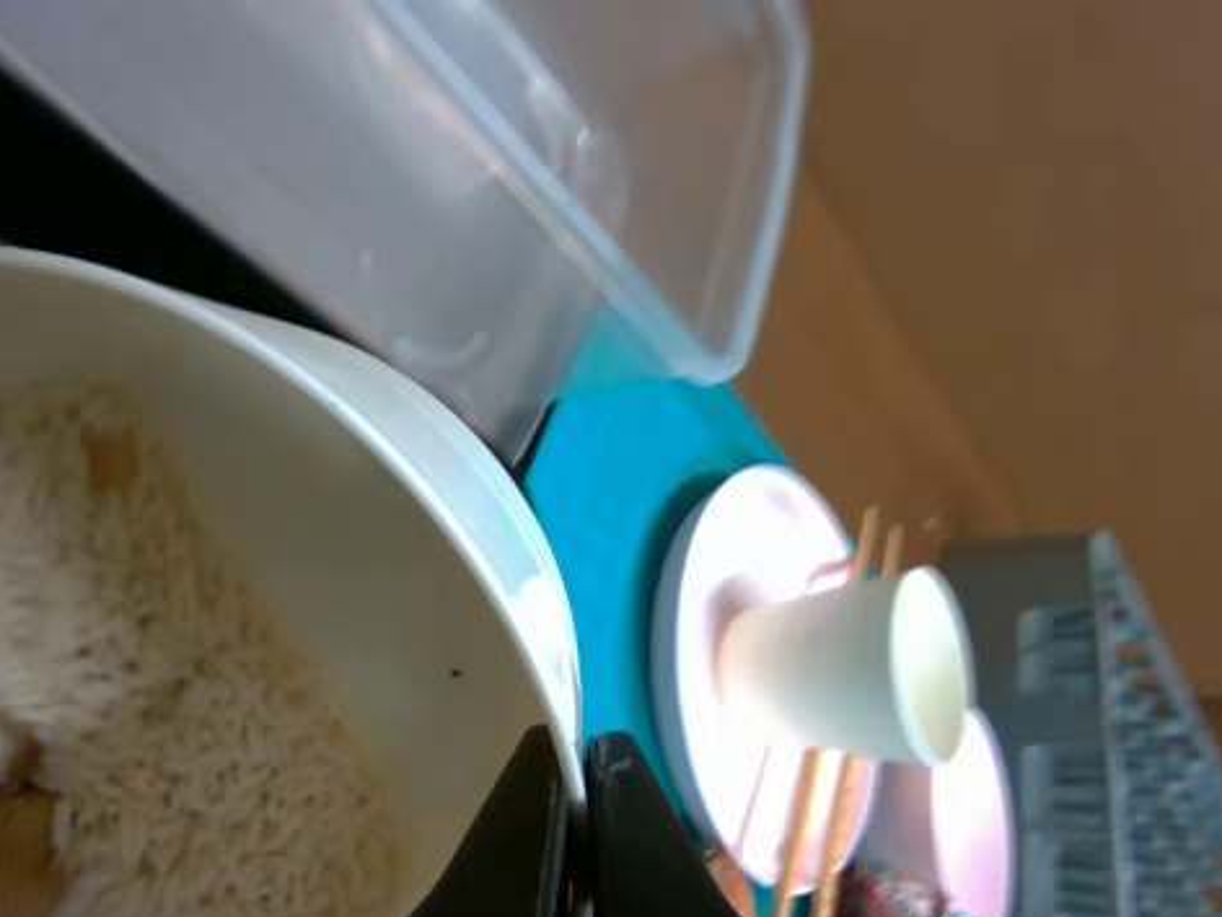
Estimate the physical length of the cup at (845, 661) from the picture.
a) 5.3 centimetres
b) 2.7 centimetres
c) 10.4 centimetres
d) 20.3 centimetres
c)

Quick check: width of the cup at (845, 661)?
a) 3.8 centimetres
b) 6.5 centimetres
b)

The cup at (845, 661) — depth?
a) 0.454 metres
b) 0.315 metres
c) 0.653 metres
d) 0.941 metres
b)

